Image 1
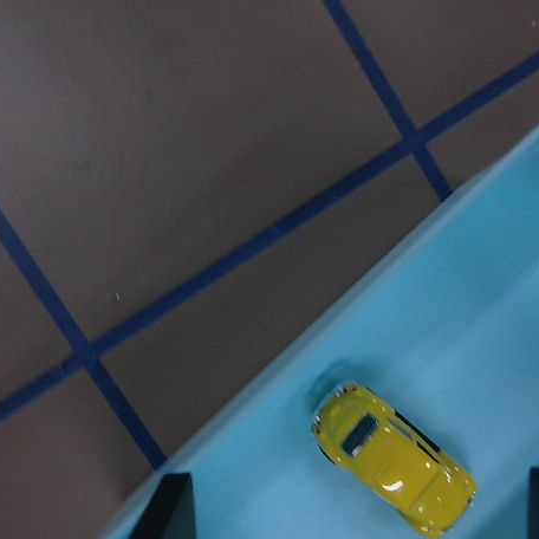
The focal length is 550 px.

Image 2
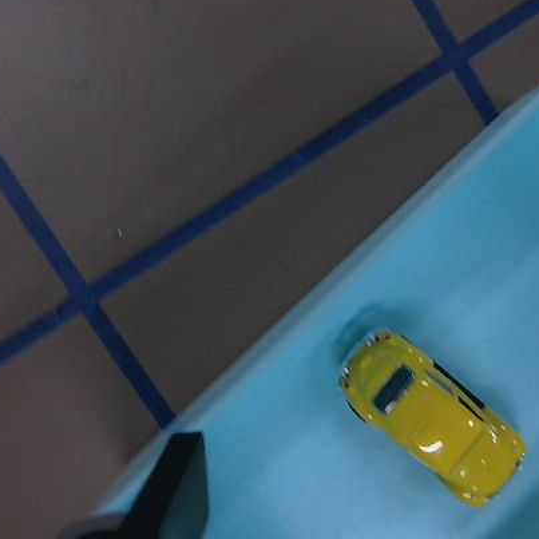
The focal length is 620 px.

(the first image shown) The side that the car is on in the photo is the right.
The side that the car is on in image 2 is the right.
